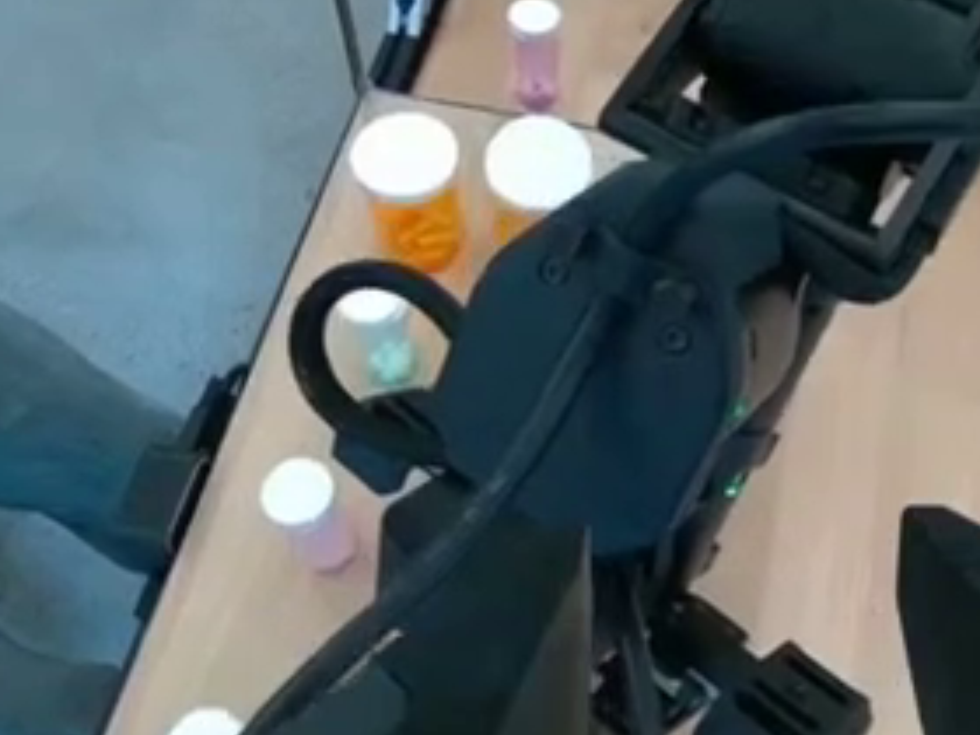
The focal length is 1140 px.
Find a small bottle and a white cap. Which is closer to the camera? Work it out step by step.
Small bottle: at (302, 509), depth ≈ 41.3 cm
White cap: at (404, 145), depth ≈ 48.8 cm
Compare the depths: 41.3 < 48.8
Closer to the camera: small bottle
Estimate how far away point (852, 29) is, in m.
0.265
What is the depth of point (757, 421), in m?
0.309
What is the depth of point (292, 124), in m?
1.671
